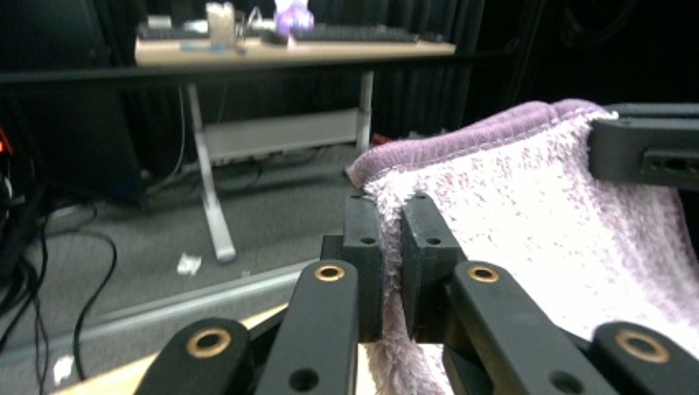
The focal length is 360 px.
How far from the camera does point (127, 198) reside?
1.358 m

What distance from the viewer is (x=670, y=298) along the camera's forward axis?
13.0 centimetres

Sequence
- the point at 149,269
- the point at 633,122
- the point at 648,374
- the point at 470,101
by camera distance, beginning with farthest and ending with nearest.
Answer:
the point at 470,101, the point at 149,269, the point at 633,122, the point at 648,374

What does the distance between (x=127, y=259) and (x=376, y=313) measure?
59.05 inches

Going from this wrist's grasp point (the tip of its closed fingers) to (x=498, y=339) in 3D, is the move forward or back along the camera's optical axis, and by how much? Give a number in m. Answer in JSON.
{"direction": "back", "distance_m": 0.059}

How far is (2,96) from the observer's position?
27.42 inches

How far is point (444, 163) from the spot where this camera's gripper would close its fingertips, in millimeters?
25

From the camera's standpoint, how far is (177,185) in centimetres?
175.9

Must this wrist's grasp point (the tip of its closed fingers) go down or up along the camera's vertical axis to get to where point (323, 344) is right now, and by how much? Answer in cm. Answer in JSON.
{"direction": "down", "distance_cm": 1.9}

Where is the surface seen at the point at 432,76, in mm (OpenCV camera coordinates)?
(528, -777, 2280)

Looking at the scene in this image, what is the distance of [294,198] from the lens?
171.7cm

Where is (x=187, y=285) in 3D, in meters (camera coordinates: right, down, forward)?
(-0.559, 0.301, 1.224)

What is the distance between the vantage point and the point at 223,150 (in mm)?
1511

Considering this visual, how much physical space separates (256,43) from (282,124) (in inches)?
20.07

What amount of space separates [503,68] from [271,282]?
3.713ft

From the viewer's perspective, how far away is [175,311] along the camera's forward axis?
112.5 centimetres

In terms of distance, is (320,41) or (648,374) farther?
(320,41)

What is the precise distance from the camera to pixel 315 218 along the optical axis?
1.601m

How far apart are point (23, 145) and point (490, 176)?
1904 millimetres

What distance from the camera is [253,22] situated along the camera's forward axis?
1.308m

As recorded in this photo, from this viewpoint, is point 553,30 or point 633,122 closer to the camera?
point 633,122

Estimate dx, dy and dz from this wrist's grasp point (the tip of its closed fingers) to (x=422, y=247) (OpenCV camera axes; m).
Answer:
(0.006, 0.009, -0.036)

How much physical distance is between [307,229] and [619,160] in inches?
56.22

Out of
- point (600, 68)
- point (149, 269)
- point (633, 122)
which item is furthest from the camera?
point (149, 269)

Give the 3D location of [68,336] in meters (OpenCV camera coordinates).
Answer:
(-0.821, 0.405, 1.034)

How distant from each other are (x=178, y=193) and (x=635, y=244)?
5.946 ft

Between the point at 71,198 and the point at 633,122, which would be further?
the point at 71,198
